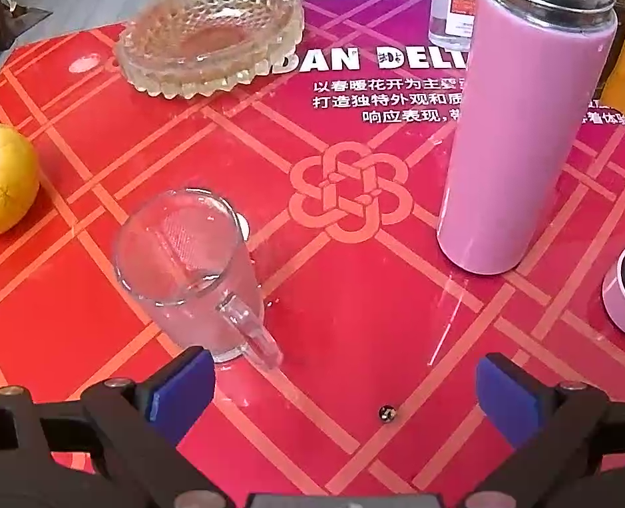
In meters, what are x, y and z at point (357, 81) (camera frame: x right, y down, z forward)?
(0.040, -0.161, 0.444)

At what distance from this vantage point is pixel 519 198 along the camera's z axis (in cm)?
25.6

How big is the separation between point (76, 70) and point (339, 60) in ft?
1.00

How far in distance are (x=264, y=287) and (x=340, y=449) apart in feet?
0.40

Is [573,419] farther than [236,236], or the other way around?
[236,236]

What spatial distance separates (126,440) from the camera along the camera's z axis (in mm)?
77

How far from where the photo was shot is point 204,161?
1.332 feet

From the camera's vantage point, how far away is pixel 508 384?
11.7 centimetres

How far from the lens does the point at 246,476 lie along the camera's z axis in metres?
0.27

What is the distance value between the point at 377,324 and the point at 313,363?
1.91 inches

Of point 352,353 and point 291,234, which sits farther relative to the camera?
point 291,234

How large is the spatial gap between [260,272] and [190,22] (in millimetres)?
328

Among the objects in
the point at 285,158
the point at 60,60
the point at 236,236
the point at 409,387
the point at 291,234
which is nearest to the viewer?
the point at 236,236

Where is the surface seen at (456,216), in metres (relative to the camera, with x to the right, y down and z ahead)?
(0.087, -0.022, 0.293)

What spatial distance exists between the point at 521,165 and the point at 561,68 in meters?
0.06

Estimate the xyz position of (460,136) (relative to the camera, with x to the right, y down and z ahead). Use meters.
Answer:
(0.079, -0.063, 0.254)

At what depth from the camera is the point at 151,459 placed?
0.07 metres

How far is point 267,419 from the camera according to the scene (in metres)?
0.29

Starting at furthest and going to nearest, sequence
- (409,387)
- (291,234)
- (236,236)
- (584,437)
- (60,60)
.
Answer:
(60,60)
(291,234)
(409,387)
(236,236)
(584,437)

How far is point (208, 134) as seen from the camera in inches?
16.69

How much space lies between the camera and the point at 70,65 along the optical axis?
51.3 cm

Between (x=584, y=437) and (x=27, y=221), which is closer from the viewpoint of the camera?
(x=584, y=437)

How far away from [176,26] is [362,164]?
0.28 m
